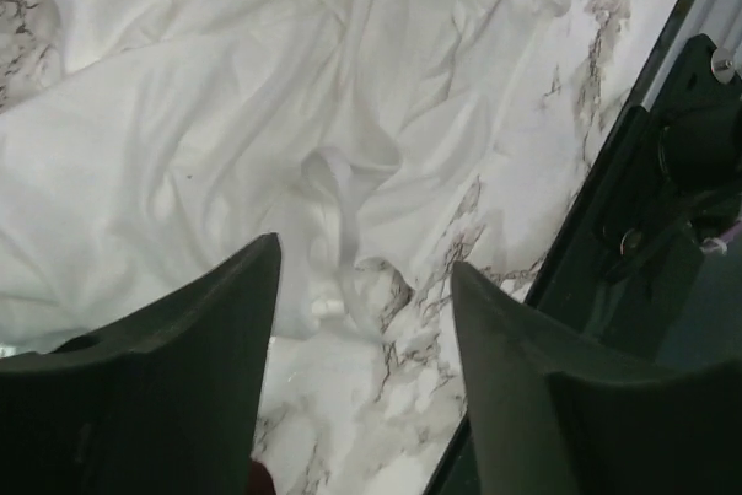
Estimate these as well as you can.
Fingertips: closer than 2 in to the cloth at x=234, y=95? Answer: No.
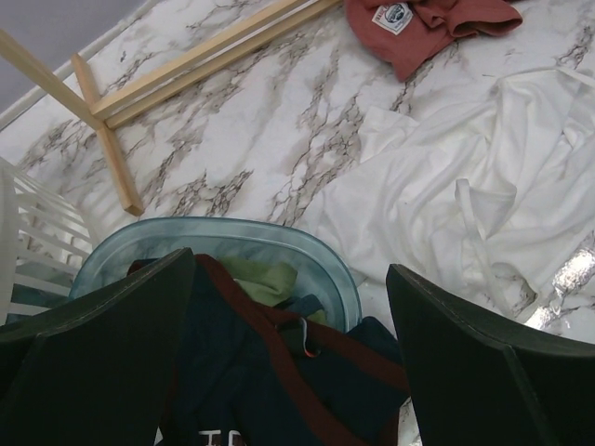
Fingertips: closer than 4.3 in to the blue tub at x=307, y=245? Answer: No.
